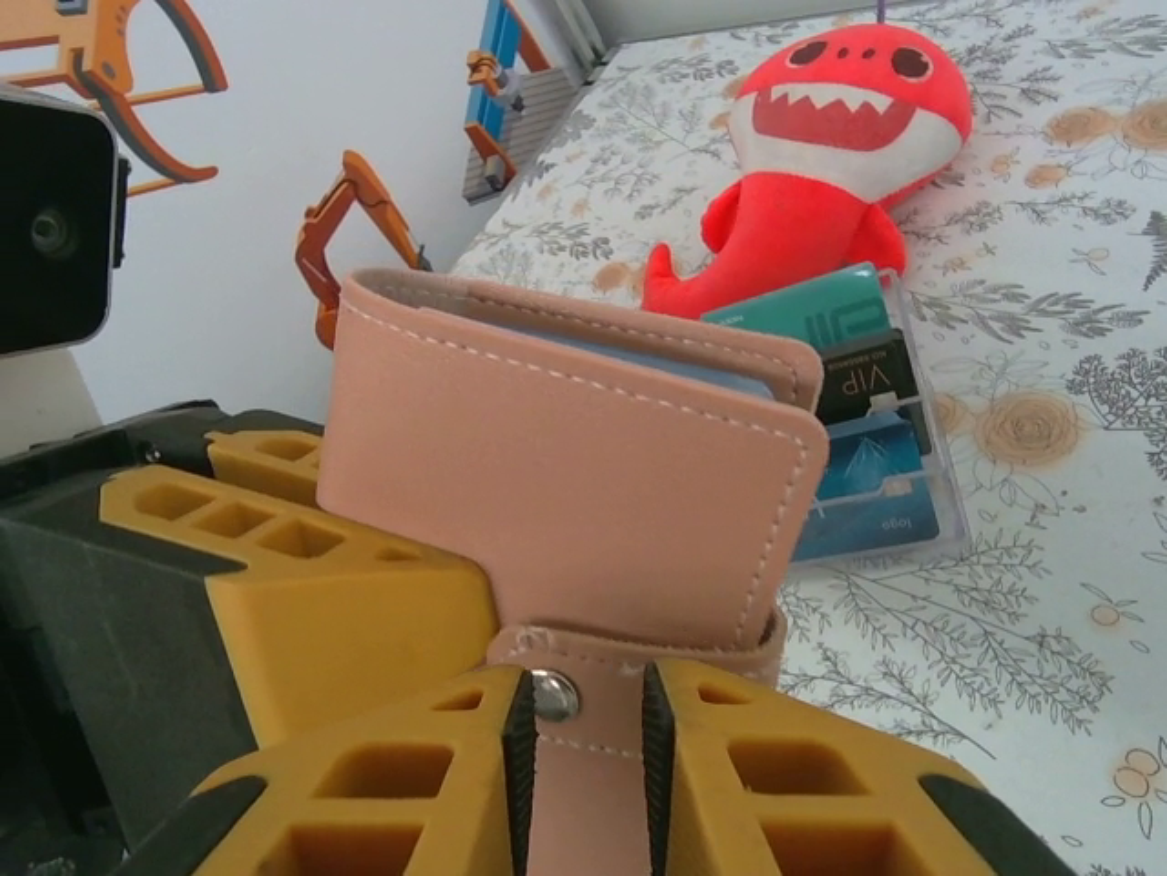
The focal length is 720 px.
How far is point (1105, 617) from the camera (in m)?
0.273
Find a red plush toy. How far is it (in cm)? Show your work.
Pixel: (830, 156)
Edge pixels: (733, 144), (901, 234)
Size in the image = sqrt((901 - 733)^2 + (234 - 144)^2) = 191 px
Physical size ≈ 10.9 cm
Depth = focal length * physical size / size in the image = 720 * 10.9 / 191 = 41.1 cm
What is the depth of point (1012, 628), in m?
0.286
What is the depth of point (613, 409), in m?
0.098
